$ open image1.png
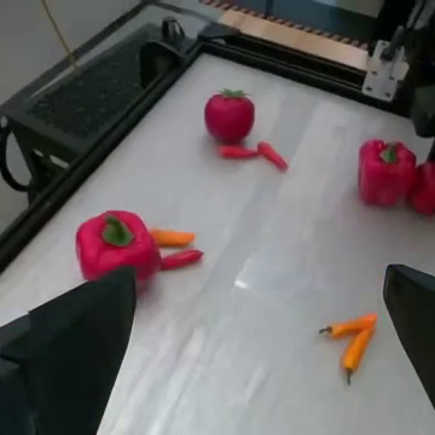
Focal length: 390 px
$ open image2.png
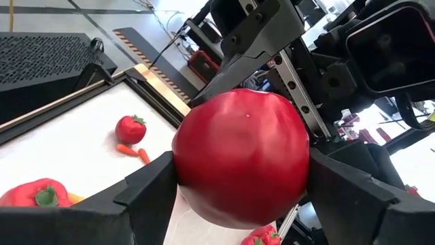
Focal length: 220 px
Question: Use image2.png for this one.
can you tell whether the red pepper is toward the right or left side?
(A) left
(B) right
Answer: (A) left

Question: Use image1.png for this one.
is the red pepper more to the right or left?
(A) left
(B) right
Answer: (B) right

